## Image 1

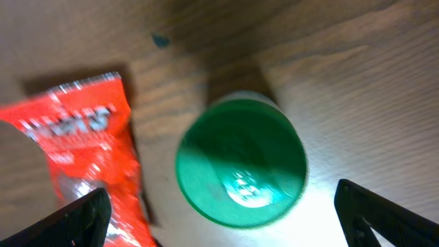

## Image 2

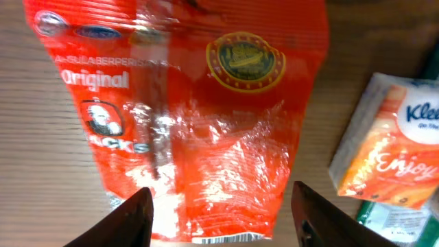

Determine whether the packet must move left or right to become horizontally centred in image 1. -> Right
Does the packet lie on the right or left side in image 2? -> Right
